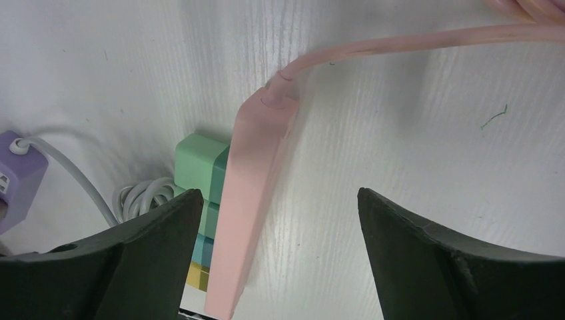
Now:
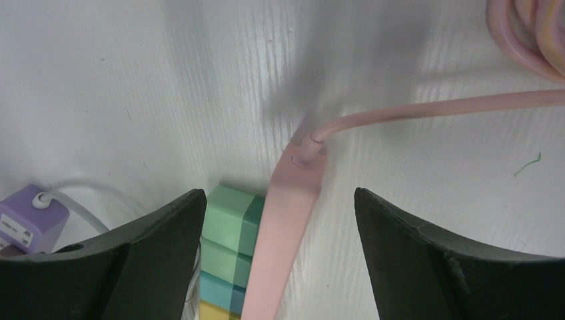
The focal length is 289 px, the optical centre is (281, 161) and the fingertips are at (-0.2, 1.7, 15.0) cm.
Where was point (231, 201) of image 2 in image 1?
[204, 147]
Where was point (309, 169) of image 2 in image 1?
[279, 109]
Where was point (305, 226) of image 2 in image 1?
[275, 174]
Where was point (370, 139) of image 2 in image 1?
[341, 78]
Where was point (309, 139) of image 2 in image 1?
[278, 76]
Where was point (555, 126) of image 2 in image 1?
[522, 73]
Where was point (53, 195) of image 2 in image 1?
[31, 140]
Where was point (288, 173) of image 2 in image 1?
[255, 110]
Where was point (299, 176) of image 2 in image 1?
[265, 114]
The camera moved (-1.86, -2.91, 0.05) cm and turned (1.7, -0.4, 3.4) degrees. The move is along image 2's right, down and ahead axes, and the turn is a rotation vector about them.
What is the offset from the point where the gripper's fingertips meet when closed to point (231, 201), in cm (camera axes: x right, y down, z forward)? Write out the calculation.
In image 1: (204, 147)
Lens distortion: small
Without the rotation = (204, 147) rotated by (-1.7, 0.4, -3.4) degrees = (206, 160)
Disparity in y = 160 - 201 = -41 px
Pixels from centre = 160 - 161 = -1 px
Depth = (focal length * move down - pixels from centre * move ahead) / disparity = (289 * (-2.91) - (-1) * 0.05) / (-41) = (-840.99 - (-0.05)) / (-41) = -840.94 / (-41) = 20.5 cm
Right of the camera = (x - centre x) * depth / focal length = (231 - 281) * 20.5 / 289 = -3.5 cm
Down from the camera = (y - centre y) * depth / focal length = (201 - 161) * 20.5 / 289 = 2.8 cm
Offset = (right, down, depth) - fingertips = (-3.5, 2.8, 20.5) - (-0.2, 1.7, 15.0) = (-3.3, 1.1, 5.5) cm
Between the fingers? no
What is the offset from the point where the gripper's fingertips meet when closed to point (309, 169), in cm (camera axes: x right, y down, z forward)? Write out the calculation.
In image 1: (279, 109)
Lens distortion: small
Without the rotation = (279, 109) rotated by (-1.7, 0.4, -3.4) degrees = (278, 118)
Disparity in y = 118 - 169 = -51 px
Pixels from centre = 118 - 161 = -43 px
Depth = (focal length * move down - pixels from centre * move ahead) / disparity = (289 * (-2.91) - (-43) * 0.05) / (-51) = (-840.99 - (-2.15)) / (-51) = -838.84 / (-51) = 16.4 cm
Right of the camera = (x - centre x) * depth / focal length = (309 - 281) * 16.4 / 289 = 1.6 cm
Down from the camera = (y - centre y) * depth / focal length = (169 - 161) * 16.4 / 289 = 0.5 cm
Offset = (right, down, depth) - fingertips = (1.6, 0.5, 16.4) - (-0.2, 1.7, 15.0) = (1.8, -1.2, 1.4) cm
Between the fingers? no
